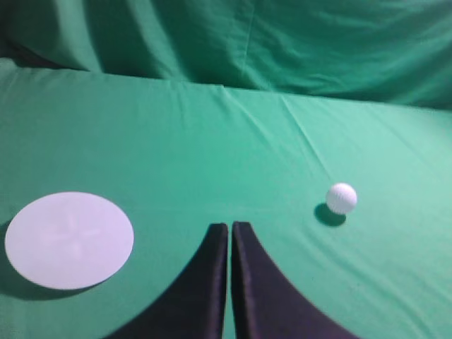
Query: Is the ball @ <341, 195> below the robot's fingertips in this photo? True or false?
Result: False.
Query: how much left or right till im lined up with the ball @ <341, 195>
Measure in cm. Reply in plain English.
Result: Lining my fingers up with the ball @ <341, 195> takes a sideways move of 14.8 cm right.
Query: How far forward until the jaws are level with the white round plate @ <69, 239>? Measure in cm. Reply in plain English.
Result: For the fingertips to be even with the white round plate @ <69, 239>, the arm must advance 19.5 cm.
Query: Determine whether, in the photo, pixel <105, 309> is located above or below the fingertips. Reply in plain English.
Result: Pixel <105, 309> appears below the fingertips in the photo.
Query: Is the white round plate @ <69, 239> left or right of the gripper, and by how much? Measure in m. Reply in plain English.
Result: Lining my fingers up with the white round plate @ <69, 239> takes a sideways move of 0.160 m left.
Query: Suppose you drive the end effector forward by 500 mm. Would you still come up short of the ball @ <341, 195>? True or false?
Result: False
